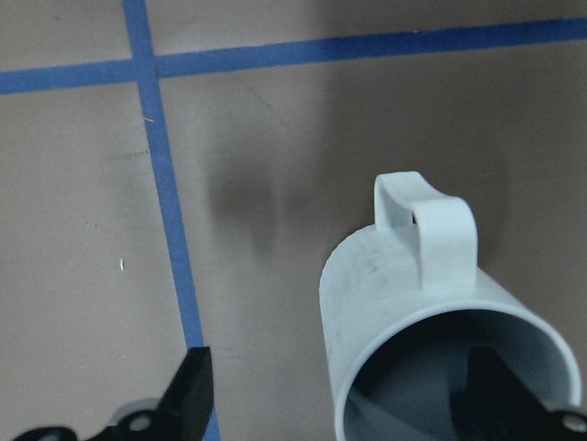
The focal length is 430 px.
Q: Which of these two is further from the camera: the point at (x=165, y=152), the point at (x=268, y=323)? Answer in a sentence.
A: Between the point at (x=268, y=323) and the point at (x=165, y=152), the one that lies farther from the camera is the point at (x=268, y=323).
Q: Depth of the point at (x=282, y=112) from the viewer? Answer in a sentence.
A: In this image, the depth of the point at (x=282, y=112) is roughly 20.1 centimeters.
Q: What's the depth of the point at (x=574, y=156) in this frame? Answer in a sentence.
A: Relative to the camera, the point at (x=574, y=156) sits at a depth of 21.3 centimeters.
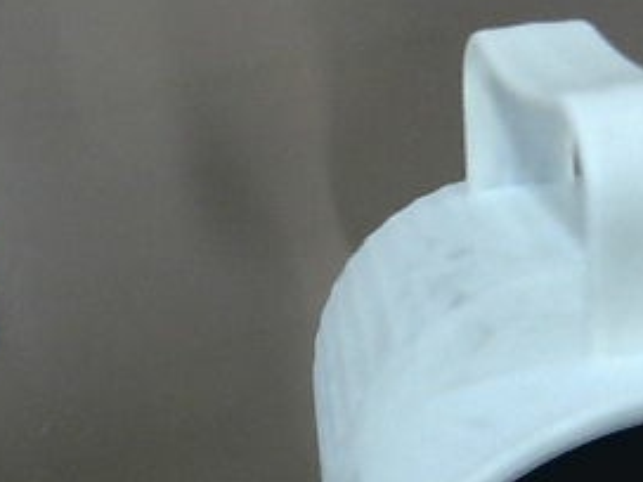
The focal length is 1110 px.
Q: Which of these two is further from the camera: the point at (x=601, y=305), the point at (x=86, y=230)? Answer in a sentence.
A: Between the point at (x=86, y=230) and the point at (x=601, y=305), the one that lies farther from the camera is the point at (x=86, y=230).
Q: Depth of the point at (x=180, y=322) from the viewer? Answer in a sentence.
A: In this image, the depth of the point at (x=180, y=322) is roughly 26.9 centimeters.
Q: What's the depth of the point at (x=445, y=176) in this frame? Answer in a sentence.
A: Relative to the camera, the point at (x=445, y=176) sits at a depth of 27.1 centimeters.
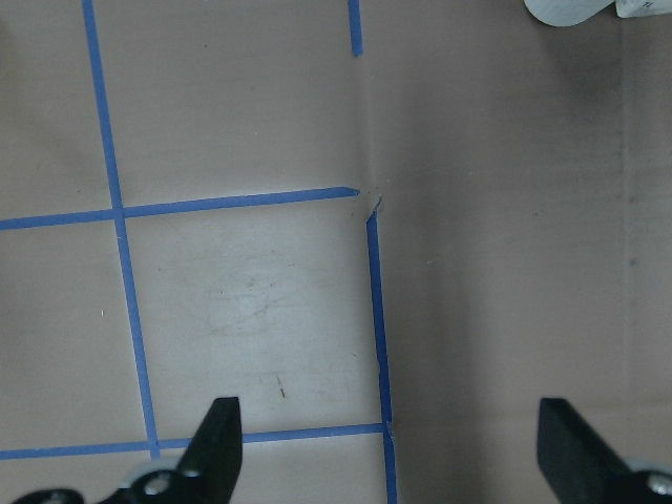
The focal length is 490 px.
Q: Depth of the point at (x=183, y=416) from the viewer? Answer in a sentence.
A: In this image, the depth of the point at (x=183, y=416) is roughly 49.1 centimeters.
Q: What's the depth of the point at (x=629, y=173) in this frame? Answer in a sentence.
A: Relative to the camera, the point at (x=629, y=173) sits at a depth of 44.8 centimeters.
